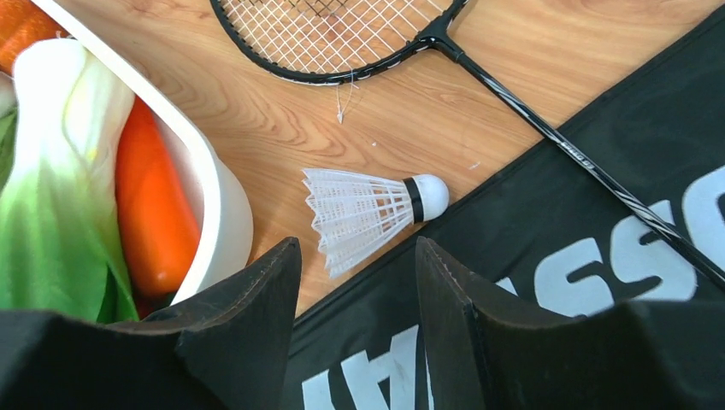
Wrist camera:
Query: If every pixel's x is replaced by the image width minus x, which side of the white shuttlecock does the black racket handle land on, left or right?
Result: left
Query: In an unaltered print of this photo, which half, right or left, should you tell a friend to check for the black racket handle?
Result: right
